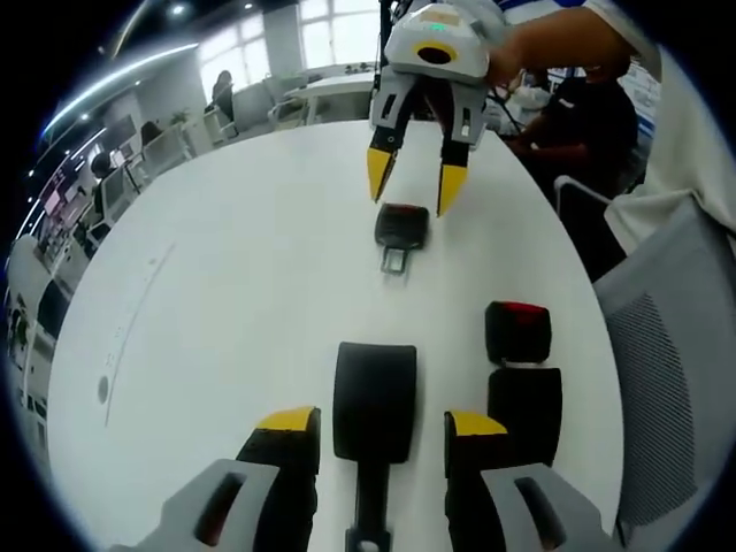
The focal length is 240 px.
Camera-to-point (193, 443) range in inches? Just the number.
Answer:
4.7
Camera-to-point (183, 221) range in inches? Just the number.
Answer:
11.7
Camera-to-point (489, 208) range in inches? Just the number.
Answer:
10.5
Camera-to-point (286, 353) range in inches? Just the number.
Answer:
6.8
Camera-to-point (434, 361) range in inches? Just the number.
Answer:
6.5
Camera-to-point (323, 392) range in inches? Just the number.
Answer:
6.1
